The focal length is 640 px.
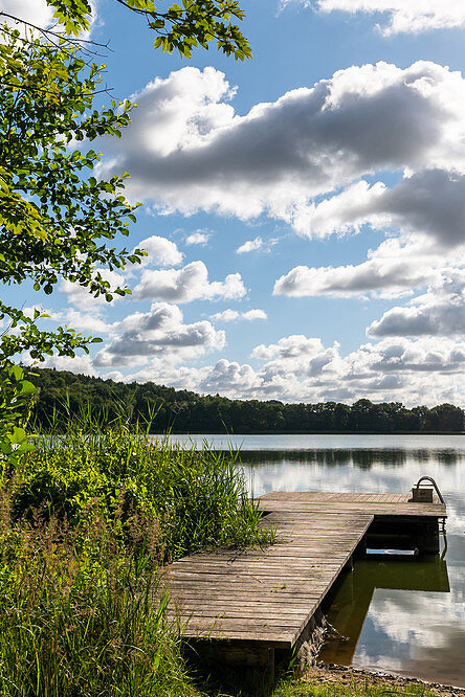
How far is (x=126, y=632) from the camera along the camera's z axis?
4.29 m

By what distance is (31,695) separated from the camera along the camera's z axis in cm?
396

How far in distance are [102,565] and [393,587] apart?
807 centimetres

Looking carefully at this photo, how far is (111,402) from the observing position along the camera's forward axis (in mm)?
10347

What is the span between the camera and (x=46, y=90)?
406cm

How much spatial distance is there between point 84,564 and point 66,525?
0.31 meters

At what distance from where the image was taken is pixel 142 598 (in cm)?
453

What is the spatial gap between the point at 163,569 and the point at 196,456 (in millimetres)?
2806

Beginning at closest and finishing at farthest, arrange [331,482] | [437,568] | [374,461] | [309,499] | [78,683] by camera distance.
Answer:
[78,683], [437,568], [309,499], [331,482], [374,461]

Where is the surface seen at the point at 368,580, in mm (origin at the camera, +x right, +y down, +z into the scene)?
(2478, 4175, 11784)

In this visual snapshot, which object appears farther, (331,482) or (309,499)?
(331,482)

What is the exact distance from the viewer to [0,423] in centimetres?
421

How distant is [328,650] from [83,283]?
198 inches

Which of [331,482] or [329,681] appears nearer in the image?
[329,681]

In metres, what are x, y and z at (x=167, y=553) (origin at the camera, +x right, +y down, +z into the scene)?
(-0.84, 2.66, 8.69)

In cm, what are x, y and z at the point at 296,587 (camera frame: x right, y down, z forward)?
(70, 252, 695)

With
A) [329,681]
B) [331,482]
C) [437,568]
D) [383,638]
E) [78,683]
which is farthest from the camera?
[331,482]

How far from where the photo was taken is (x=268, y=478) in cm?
2613

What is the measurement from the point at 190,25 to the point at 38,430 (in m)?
6.07

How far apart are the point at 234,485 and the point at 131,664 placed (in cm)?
563

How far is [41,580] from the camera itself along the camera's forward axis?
4.29m

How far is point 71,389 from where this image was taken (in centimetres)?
1022

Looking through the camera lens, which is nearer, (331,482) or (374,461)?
(331,482)
